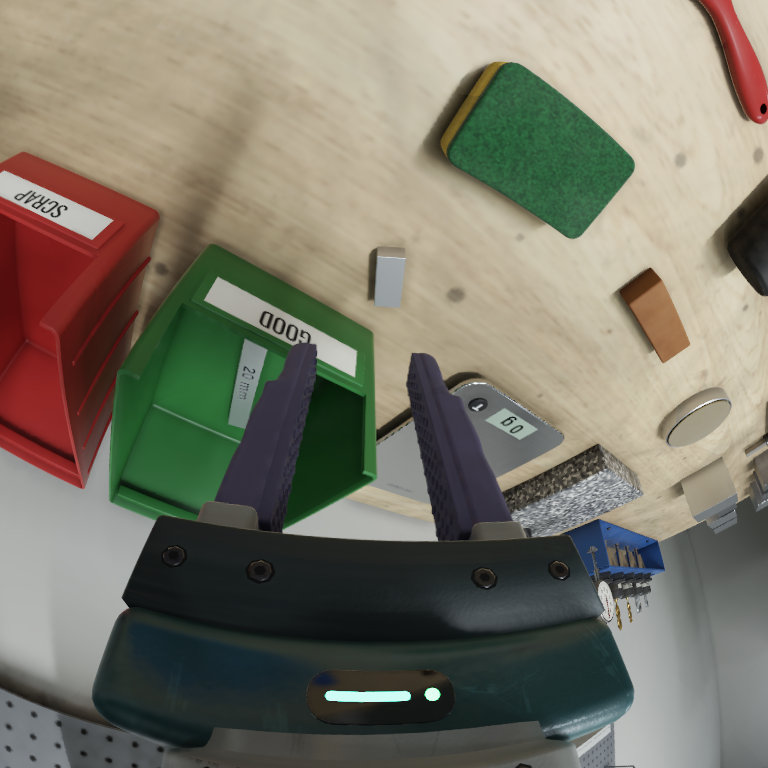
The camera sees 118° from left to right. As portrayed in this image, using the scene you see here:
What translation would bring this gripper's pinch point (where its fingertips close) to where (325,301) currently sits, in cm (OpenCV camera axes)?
(-3.3, -5.2, 9.9)

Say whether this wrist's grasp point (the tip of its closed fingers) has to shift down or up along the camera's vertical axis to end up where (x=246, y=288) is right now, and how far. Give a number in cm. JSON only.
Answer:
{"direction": "up", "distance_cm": 5.2}

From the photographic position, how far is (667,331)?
253 mm

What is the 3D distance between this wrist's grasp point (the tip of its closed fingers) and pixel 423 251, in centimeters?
11.0

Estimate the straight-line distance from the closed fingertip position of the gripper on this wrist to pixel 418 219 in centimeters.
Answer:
11.1

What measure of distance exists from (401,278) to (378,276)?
0.049 feet

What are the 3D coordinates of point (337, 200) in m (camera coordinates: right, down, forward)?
(-0.028, -0.112, 0.208)

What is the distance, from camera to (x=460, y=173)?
0.19 metres

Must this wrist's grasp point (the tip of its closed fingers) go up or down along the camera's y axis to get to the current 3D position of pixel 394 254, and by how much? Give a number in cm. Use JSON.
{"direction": "up", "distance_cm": 7.3}

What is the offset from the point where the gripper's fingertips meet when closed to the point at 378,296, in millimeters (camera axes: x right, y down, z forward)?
(6, -50, 79)

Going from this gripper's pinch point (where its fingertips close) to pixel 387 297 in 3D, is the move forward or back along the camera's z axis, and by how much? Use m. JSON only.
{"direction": "forward", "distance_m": 0.080}

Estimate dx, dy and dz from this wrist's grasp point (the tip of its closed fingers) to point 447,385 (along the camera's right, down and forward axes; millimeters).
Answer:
(68, 10, 170)

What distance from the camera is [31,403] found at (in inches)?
10.13

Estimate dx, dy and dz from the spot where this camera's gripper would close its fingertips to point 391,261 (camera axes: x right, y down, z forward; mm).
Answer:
(14, -68, 59)

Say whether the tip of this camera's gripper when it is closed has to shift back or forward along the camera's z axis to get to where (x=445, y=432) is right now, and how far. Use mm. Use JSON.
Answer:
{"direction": "back", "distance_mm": 56}

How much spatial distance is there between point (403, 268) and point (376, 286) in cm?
2.2

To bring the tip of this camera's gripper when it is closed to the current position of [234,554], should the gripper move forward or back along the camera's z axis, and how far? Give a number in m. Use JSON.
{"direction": "back", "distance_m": 0.114}

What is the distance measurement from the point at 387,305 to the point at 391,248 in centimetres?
4.0

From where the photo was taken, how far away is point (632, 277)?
9.42 inches

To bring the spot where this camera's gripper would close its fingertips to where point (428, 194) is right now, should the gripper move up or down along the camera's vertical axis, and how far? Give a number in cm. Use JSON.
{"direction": "up", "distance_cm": 10.6}
